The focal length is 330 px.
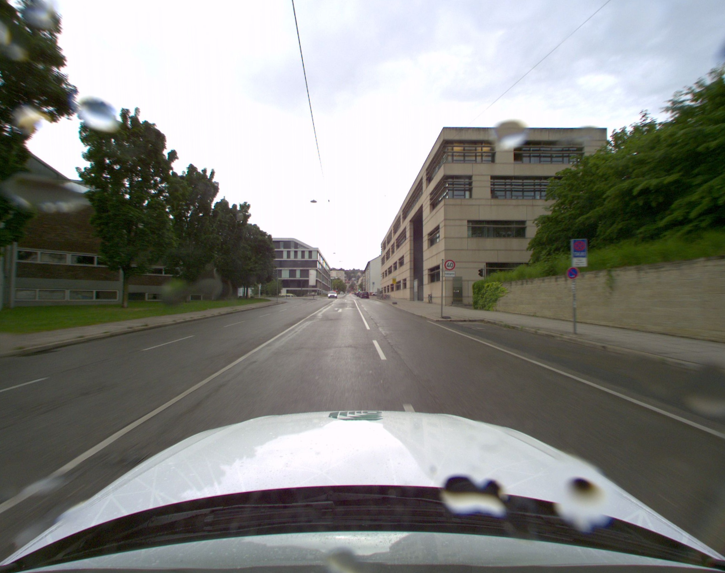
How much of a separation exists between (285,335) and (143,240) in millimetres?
17378

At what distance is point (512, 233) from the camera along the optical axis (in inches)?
1316

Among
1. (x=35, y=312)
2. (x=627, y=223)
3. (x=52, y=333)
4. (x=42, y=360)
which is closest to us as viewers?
(x=42, y=360)

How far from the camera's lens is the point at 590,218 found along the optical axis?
17094 mm

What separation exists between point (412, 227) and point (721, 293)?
43814mm

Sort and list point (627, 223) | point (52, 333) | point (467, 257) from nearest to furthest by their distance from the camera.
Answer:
point (52, 333) → point (627, 223) → point (467, 257)

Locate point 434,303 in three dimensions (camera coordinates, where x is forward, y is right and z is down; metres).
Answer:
(34.74, 7.52, 1.82)

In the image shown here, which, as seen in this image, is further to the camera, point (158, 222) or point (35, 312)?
point (158, 222)

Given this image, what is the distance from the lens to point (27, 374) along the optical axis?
6.01 meters

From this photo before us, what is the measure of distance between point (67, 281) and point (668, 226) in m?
38.0

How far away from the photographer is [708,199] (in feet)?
36.8

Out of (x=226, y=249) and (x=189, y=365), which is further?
(x=226, y=249)

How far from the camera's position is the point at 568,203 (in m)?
19.9

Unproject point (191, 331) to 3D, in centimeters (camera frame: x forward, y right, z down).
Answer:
(1250, -675, 173)

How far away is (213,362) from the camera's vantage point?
6.88m

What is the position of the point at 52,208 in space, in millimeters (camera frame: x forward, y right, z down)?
(24395, -24128, -6020)

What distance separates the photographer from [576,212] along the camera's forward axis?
18791 mm

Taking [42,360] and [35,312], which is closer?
[42,360]

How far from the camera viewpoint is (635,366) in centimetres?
701

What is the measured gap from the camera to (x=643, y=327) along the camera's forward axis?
11.5 metres

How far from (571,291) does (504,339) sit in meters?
6.79

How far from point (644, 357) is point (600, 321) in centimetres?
612

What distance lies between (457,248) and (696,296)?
23123 mm
